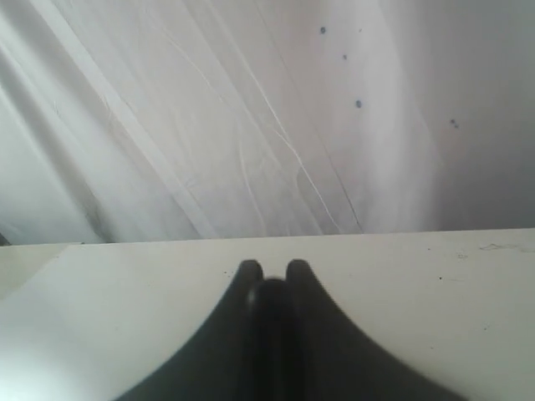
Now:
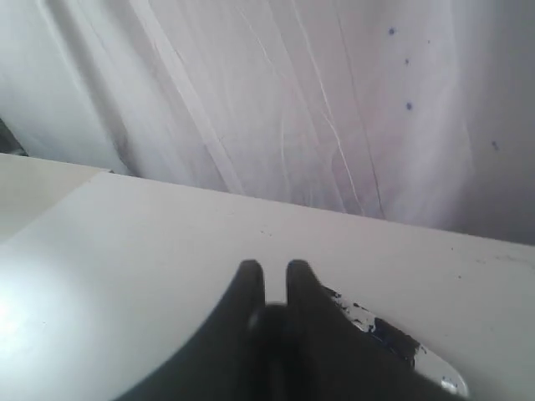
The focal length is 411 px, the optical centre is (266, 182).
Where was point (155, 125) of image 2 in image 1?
[120, 186]
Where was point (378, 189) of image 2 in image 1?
[350, 203]
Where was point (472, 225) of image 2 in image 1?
[456, 222]
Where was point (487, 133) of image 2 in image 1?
[443, 114]
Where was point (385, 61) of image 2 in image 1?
[324, 62]
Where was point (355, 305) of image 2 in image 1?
hidden
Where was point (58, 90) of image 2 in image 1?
[26, 171]
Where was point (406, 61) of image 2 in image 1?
[344, 57]
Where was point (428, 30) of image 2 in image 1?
[356, 19]
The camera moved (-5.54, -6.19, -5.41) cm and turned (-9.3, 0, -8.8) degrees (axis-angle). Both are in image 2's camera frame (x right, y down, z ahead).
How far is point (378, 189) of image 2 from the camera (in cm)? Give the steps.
In image 1: (350, 203)
Lens distortion: small
Without the rotation = (350, 203) rotated by (9.3, 0, 8.8) degrees = (351, 149)
Disparity in y = 149 − 189 = -40 px
Pixels from centre = 149 − 182 = -33 px
Depth = (focal length × move down − pixels from centre × move ahead) / disparity = (411 × (-6.19) − (-33) × (-5.41)) / (-40) = (-2544.09 − 178.53) / (-40) = -2722.62 / (-40) = 68.1 cm
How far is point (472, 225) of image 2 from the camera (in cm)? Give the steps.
In image 1: (456, 222)
Lens distortion: small
Without the rotation = (456, 222) rotated by (9.3, 0, 8.8) degrees = (451, 184)
Disparity in y = 184 − 225 = -41 px
Pixels from centre = 184 − 182 = 2 px
Depth = (focal length × move down − pixels from centre × move ahead) / disparity = (411 × (-6.19) − 2 × (-5.41)) / (-41) = (-2544.09 − (-10.82)) / (-41) = -2533.27 / (-41) = 61.8 cm
